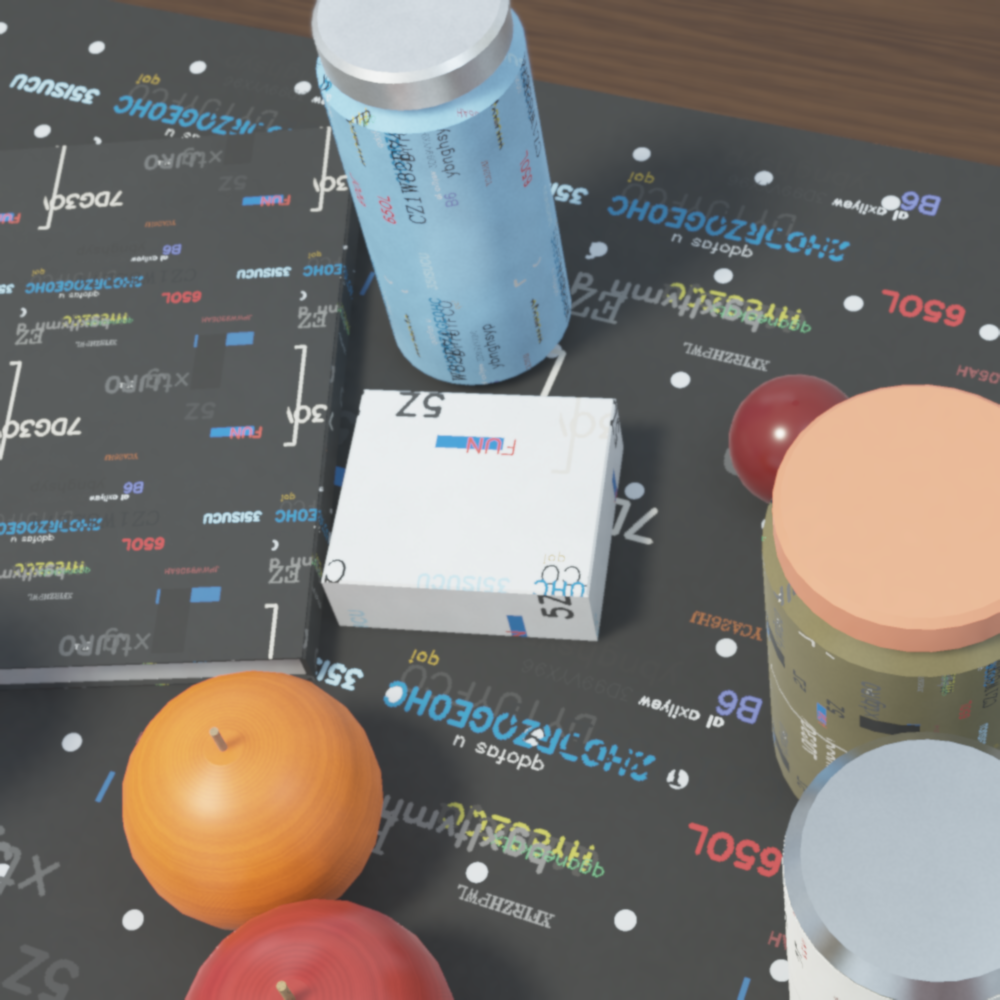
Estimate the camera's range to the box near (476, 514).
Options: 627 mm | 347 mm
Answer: 627 mm
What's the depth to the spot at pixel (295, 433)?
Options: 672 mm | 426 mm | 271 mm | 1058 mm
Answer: 672 mm
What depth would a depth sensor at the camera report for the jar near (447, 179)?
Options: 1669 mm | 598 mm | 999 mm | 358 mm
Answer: 598 mm
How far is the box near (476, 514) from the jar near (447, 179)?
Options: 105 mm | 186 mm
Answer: 105 mm
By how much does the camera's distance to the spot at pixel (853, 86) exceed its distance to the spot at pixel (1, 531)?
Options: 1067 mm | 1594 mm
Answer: 1067 mm
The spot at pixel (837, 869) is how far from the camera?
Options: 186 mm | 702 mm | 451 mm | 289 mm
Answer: 451 mm
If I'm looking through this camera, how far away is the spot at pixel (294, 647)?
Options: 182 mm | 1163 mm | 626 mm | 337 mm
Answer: 626 mm
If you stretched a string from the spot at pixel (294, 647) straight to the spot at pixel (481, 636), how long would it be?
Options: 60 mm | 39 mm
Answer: 60 mm
